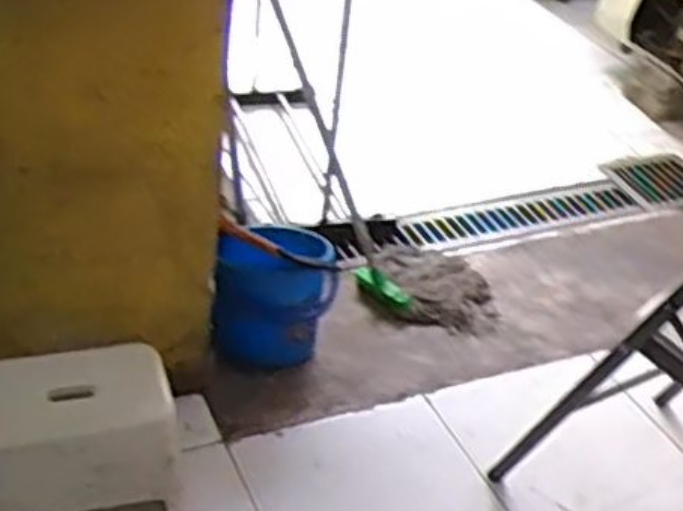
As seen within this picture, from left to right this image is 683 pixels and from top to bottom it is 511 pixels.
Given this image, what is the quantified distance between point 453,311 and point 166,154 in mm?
967

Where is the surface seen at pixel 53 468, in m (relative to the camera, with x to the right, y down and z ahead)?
(-0.427, 0.315, 1.372)

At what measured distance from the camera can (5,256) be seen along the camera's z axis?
5.126ft

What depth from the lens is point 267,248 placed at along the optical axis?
1.904 metres

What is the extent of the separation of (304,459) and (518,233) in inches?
48.32

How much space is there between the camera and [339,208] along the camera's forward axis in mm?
2439

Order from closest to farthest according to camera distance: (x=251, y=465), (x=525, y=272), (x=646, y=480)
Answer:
(x=251, y=465) → (x=646, y=480) → (x=525, y=272)

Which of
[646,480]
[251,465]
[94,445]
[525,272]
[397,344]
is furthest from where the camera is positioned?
[525,272]

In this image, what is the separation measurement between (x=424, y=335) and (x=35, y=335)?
86.2cm

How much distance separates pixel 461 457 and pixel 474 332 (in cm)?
43.5

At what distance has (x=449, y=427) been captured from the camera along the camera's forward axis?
1812 mm

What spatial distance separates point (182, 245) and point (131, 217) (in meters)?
0.096

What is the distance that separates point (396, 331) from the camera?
2163 mm

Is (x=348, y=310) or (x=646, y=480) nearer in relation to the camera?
(x=646, y=480)

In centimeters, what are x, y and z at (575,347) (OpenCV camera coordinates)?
(50.7, 20.1, 206.0)

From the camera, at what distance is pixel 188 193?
1454mm

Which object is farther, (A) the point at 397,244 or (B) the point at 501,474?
(A) the point at 397,244

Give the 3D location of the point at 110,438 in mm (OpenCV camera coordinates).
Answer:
(-339, 269, 1364)

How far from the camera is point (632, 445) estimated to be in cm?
178.2

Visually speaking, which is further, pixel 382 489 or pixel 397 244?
pixel 397 244

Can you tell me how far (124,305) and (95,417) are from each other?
270mm

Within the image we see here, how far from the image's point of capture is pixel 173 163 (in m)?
1.396

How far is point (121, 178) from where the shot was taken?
1.454m
